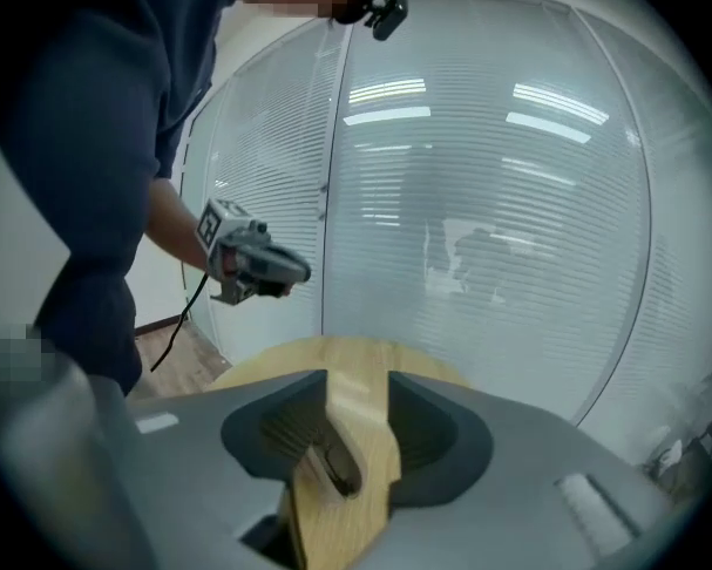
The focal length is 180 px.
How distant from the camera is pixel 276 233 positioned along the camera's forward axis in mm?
722

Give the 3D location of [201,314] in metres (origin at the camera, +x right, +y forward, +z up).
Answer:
(-1.579, 1.455, -0.302)

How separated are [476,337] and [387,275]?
0.336 m

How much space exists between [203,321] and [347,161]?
1.953 m

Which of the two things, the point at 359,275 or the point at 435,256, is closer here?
the point at 435,256

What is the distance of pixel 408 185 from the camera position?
1.482ft

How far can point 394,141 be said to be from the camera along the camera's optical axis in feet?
1.415

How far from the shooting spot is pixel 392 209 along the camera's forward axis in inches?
19.28

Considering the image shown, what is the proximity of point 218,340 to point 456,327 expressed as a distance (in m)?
1.888

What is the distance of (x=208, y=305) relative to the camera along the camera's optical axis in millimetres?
1283

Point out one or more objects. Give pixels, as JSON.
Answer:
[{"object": "case", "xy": [336, 462]}]

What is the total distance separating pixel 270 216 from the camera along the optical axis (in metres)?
0.718

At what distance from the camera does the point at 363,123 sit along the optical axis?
45.0 centimetres

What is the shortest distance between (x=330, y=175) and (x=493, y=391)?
0.909 meters

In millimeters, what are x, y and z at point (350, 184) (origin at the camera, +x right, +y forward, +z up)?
(-19, 524, 322)

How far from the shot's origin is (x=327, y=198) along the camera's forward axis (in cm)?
56.6

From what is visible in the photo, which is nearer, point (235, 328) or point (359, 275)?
point (359, 275)

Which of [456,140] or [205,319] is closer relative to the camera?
[456,140]
